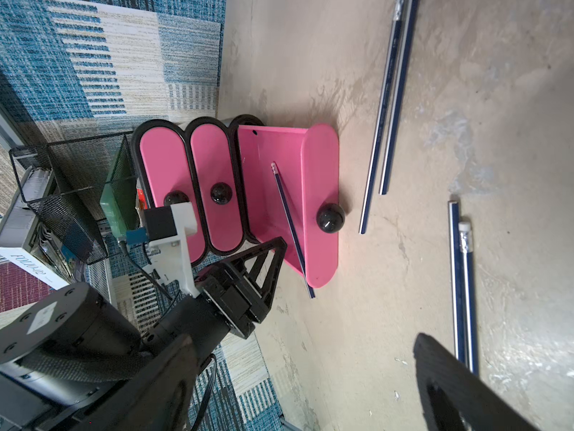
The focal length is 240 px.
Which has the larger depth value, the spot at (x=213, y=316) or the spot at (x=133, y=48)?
The spot at (x=133, y=48)
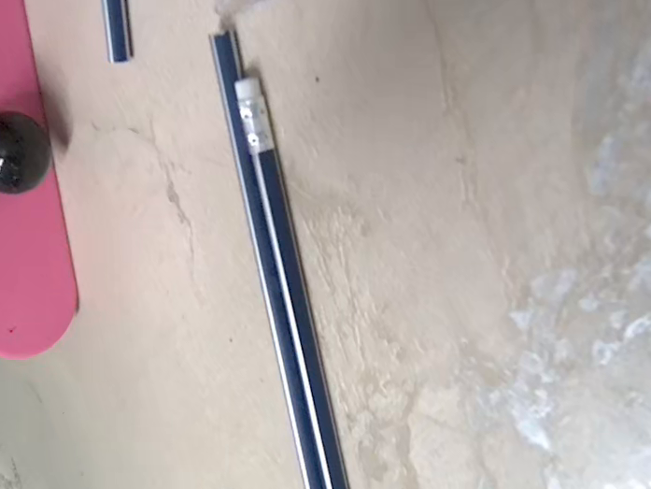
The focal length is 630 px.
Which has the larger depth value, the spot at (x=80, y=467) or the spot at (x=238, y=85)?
The spot at (x=80, y=467)
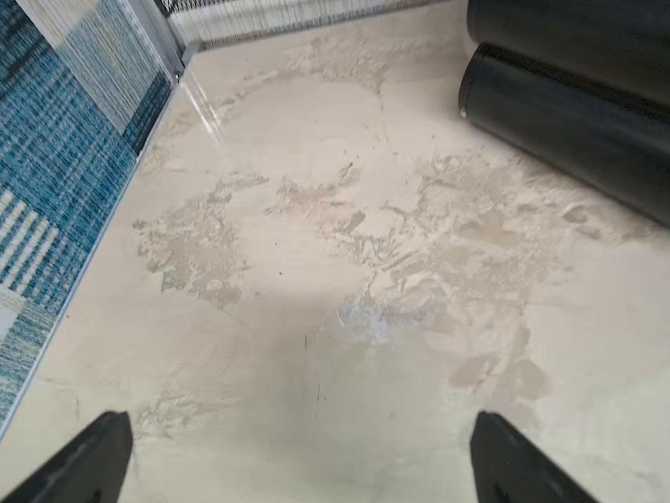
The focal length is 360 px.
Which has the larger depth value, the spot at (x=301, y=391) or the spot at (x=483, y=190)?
The spot at (x=483, y=190)
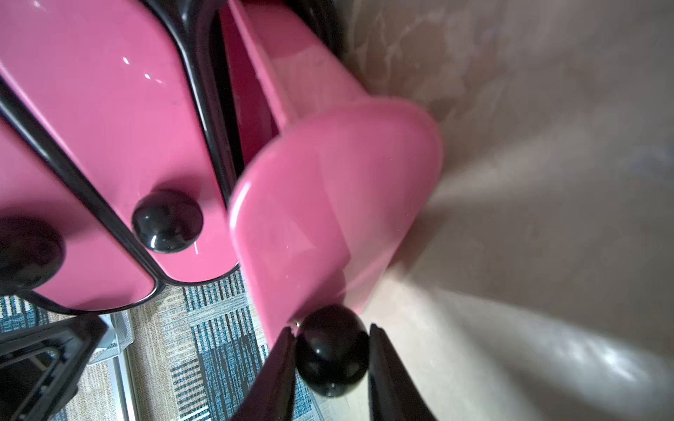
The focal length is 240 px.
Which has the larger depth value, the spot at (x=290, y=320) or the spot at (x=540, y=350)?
The spot at (x=290, y=320)
